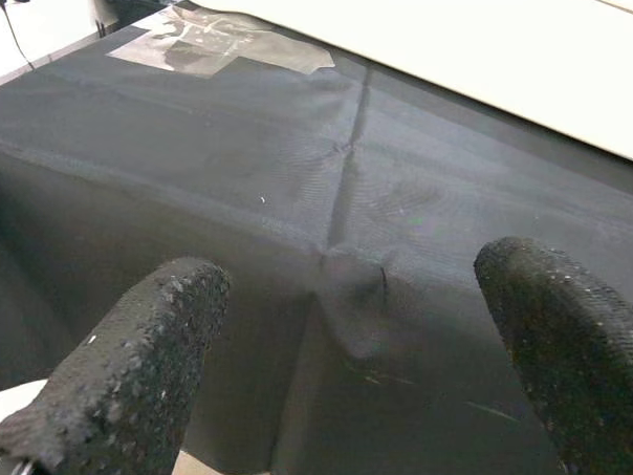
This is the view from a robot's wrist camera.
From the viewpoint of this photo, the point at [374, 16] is 28.0 cm away.
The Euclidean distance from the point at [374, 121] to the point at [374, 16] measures 8.6 cm.
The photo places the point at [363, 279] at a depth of 17.5 cm.
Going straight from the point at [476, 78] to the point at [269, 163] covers 15.4 cm.
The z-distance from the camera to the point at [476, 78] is 26.8 cm.
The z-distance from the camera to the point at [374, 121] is 24.8 cm.
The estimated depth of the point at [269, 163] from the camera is 20.7 cm.
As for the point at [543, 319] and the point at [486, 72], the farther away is the point at [486, 72].
